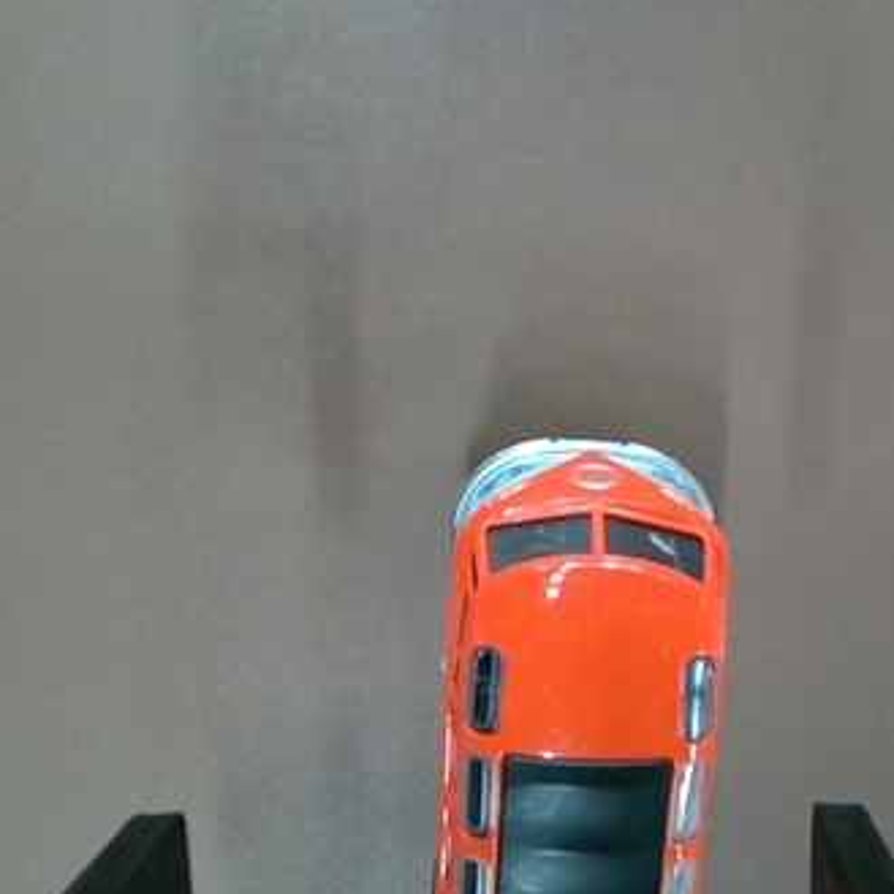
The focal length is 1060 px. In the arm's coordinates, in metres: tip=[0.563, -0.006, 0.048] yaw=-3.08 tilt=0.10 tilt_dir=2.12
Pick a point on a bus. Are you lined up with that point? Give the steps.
Bus: pixel (580, 764)
Where the gripper would land: (507, 833)
Offset right in the image ≈ 0.012 m
Offset up in the image ≈ 0.011 m
Image right, in the arm's axes = (cos(yaw), sin(yaw)) = (cos(-3.08), sin(-3.08)) = (-0.998, -0.062)
Image up, in the arm's axes = (-sin(yaw), cos(yaw)) = (0.062, -0.998)
Move = offset right × image right + offset up × image up = 0.012 × (-0.998, -0.062) + 0.011 × (0.062, -0.998) = (-0.011, -0.012) m
Target = tip + move = (0.563, -0.006) + (-0.011, -0.012) = (0.552, -0.018) m
Distance to move = √((-0.011)² + (-0.012)²) = 0.016 m
Lined up (within 0.02 m)? 0.016 < 0.02, so yes
